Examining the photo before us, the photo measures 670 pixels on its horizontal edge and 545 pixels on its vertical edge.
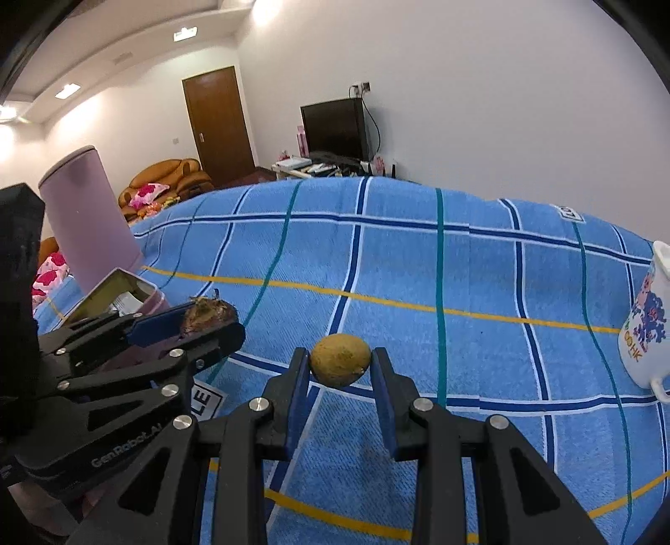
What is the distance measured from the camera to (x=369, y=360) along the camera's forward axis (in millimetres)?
113

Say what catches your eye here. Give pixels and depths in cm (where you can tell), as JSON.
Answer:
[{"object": "tall pink canister", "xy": [88, 218]}, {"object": "small yellow-brown fruit", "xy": [340, 366], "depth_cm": 10.8}, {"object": "mangosteen", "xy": [210, 317], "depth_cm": 13.7}]

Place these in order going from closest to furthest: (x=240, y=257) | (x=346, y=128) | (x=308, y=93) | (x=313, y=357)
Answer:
(x=313, y=357)
(x=240, y=257)
(x=346, y=128)
(x=308, y=93)

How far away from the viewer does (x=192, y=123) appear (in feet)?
9.502

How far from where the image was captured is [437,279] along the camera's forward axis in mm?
207

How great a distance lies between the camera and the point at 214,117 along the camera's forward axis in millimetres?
3049

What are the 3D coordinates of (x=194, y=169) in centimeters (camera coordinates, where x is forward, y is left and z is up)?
(291.5, 202.8, 167.4)

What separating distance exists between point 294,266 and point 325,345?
5.48 inches

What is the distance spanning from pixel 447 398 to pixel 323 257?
0.162 m

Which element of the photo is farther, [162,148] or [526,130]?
[162,148]

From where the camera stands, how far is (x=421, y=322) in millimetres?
182

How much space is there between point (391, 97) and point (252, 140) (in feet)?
10.601

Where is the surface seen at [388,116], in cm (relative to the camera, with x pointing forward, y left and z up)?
(128.1, -30.3, 103.8)

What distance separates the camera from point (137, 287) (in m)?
0.232

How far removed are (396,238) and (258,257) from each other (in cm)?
13.9

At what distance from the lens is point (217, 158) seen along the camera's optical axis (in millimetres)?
3451

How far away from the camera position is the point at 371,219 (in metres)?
0.234

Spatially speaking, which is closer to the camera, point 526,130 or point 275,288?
point 275,288
